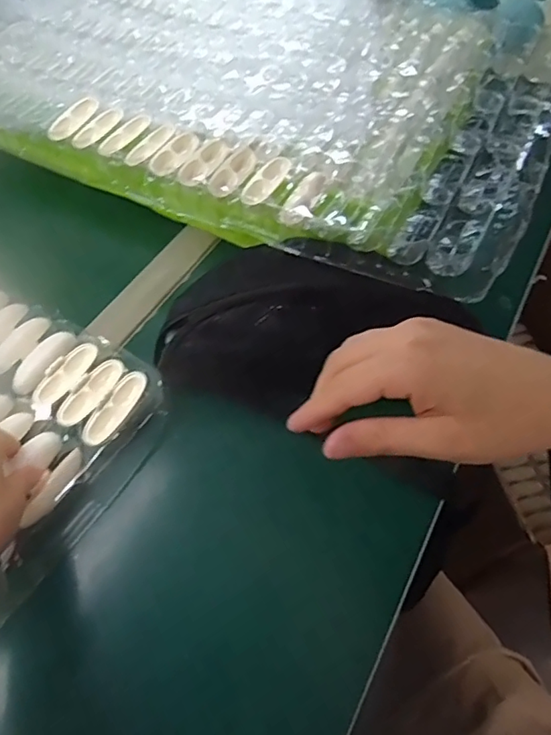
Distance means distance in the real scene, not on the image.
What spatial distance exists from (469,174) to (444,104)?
12.2cm

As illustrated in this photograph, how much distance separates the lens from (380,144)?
0.479m

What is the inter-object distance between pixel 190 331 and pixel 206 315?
18mm

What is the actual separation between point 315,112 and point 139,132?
0.170m

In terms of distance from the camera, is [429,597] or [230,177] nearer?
[230,177]

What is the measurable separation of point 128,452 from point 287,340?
15.8 cm

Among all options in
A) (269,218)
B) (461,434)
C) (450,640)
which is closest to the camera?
(461,434)

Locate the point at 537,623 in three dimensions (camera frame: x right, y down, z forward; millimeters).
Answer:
(347, 338, 770)

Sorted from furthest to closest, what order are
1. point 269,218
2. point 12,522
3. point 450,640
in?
point 450,640 → point 269,218 → point 12,522

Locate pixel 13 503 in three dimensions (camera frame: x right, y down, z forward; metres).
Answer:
(-0.167, 0.086, 0.336)

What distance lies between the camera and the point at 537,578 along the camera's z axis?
76.0 cm

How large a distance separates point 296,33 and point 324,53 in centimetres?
5.2

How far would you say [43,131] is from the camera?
0.470m

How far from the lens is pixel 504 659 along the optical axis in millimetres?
536

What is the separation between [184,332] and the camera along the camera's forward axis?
0.425 meters

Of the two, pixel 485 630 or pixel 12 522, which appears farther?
pixel 485 630

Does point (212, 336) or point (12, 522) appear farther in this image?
point (212, 336)

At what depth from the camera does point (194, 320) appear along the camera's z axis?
0.427 meters

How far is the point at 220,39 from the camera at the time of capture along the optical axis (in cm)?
56.6

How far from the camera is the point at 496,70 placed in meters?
0.530

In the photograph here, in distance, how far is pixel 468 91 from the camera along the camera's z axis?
19.32 inches

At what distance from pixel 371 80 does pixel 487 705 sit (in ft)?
1.915

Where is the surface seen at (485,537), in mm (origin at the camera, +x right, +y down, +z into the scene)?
(286, 230, 778)
